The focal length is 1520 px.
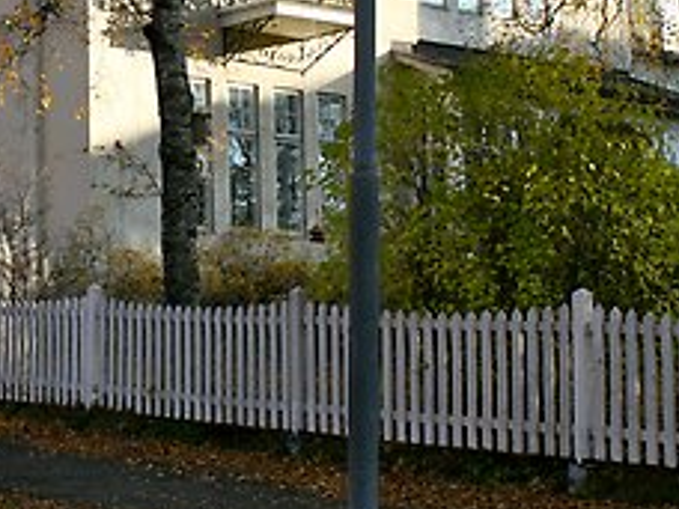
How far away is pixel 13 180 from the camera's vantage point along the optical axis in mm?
23010

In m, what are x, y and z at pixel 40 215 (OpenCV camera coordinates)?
(-4.29, -0.54, 21.62)

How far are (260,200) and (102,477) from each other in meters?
12.2

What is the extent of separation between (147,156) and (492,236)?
10.3 metres

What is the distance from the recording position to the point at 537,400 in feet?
40.2

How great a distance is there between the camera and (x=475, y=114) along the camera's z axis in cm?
1394

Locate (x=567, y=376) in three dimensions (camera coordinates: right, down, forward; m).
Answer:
(1.71, 0.91, 12.06)

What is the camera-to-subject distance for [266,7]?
22.1 m

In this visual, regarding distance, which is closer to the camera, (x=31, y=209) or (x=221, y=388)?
(x=221, y=388)

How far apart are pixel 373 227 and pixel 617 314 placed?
423cm

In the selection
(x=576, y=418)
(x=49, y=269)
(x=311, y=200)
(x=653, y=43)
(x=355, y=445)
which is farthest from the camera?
(x=311, y=200)

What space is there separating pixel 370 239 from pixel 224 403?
6824mm

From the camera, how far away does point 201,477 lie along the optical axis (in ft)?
42.0

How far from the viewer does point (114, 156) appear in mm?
22191

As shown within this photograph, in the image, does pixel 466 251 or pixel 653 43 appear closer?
pixel 466 251

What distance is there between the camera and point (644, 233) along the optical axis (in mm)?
12951

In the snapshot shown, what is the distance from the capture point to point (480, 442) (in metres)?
12.6

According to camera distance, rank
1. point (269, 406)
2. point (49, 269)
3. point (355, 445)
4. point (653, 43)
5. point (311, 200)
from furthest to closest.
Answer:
point (311, 200)
point (49, 269)
point (653, 43)
point (269, 406)
point (355, 445)

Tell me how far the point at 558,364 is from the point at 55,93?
40.9 feet

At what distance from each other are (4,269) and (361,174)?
13018 millimetres

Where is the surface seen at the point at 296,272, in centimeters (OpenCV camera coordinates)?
(-55, 22, 1946)

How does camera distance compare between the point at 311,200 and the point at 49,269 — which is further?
the point at 311,200

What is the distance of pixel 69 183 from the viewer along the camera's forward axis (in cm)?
2240
